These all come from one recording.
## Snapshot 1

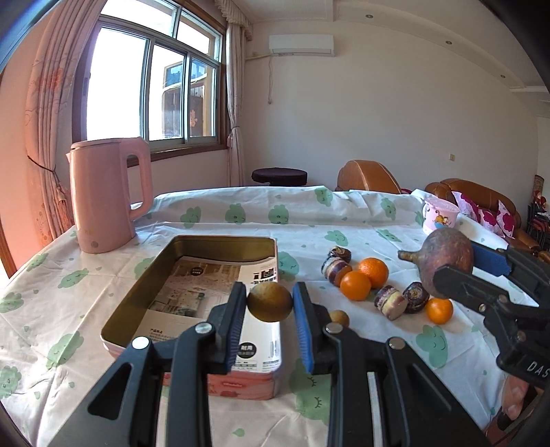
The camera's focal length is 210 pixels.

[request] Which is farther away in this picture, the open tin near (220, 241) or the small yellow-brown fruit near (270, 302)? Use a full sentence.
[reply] Comparing the open tin near (220, 241) with the small yellow-brown fruit near (270, 302), the object at greater depth is the open tin.
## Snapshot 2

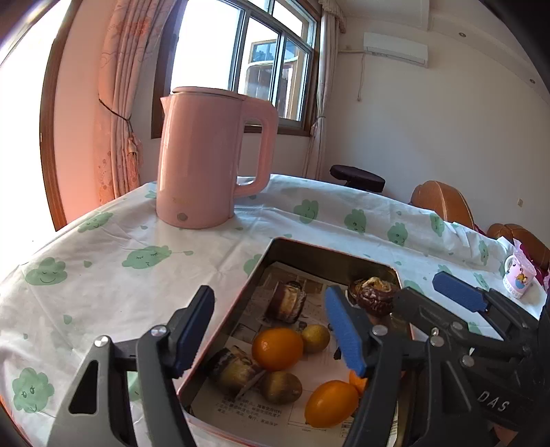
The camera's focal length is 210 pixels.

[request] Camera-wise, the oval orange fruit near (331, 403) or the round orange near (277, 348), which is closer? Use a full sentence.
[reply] The nearer to the camera, of the oval orange fruit near (331, 403) and the round orange near (277, 348), is the oval orange fruit.
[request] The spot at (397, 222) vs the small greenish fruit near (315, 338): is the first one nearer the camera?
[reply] nope
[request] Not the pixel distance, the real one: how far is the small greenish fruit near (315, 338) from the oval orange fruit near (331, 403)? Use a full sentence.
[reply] The oval orange fruit near (331, 403) lies at a distance from the small greenish fruit near (315, 338) of about 60 mm.
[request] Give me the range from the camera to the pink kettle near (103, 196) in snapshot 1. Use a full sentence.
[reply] The image puts the pink kettle near (103, 196) in snapshot 1 at a depth of 296 mm.
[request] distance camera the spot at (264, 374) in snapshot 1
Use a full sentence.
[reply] The range from the camera to the spot at (264, 374) in snapshot 1 is 112 mm.
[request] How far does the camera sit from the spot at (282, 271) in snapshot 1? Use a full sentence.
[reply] Looking through the camera, the spot at (282, 271) in snapshot 1 is about 292 mm away.
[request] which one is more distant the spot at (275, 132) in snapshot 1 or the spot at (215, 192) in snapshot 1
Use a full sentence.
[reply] Between the spot at (215, 192) in snapshot 1 and the spot at (275, 132) in snapshot 1, the one that lies farther from the camera is the spot at (275, 132) in snapshot 1.
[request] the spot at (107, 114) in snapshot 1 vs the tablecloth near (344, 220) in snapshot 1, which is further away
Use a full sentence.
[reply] Of the spot at (107, 114) in snapshot 1 and the tablecloth near (344, 220) in snapshot 1, the one sitting further away is the spot at (107, 114) in snapshot 1.
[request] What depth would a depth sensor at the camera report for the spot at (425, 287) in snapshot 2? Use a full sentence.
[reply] Looking through the camera, the spot at (425, 287) in snapshot 2 is about 246 mm away.
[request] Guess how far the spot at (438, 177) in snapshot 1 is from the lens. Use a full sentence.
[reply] The spot at (438, 177) in snapshot 1 has a depth from the camera of 2052 mm.
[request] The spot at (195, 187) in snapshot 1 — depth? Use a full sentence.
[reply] The estimated depth of the spot at (195, 187) in snapshot 1 from the camera is 1829 mm.
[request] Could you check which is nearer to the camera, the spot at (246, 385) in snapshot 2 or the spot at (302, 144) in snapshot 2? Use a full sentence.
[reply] The nearer to the camera, of the spot at (246, 385) in snapshot 2 and the spot at (302, 144) in snapshot 2, is the spot at (246, 385) in snapshot 2.
